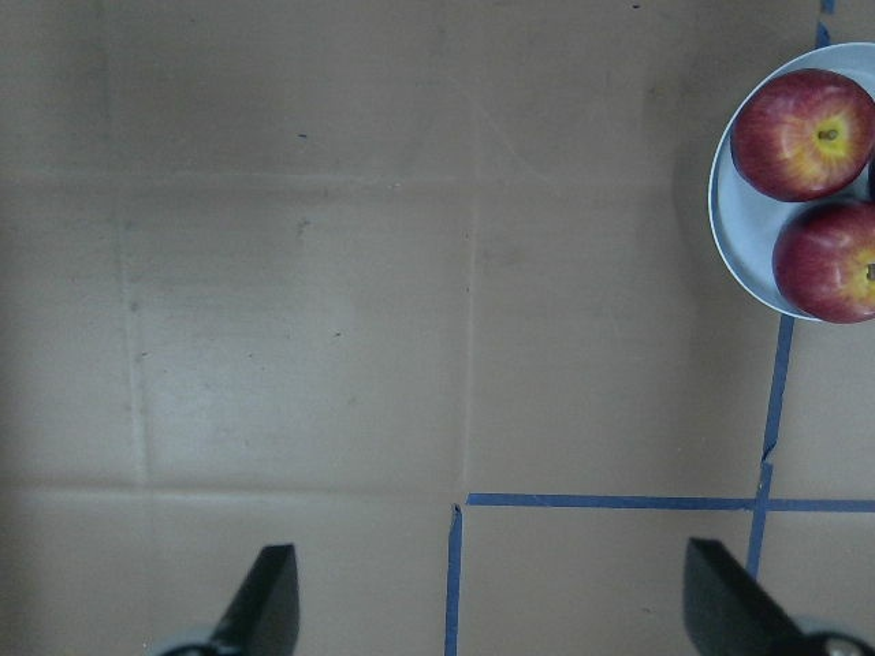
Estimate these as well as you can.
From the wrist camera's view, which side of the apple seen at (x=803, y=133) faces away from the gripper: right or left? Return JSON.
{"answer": "right"}
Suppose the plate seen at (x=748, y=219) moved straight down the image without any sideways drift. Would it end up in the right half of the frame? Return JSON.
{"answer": "yes"}
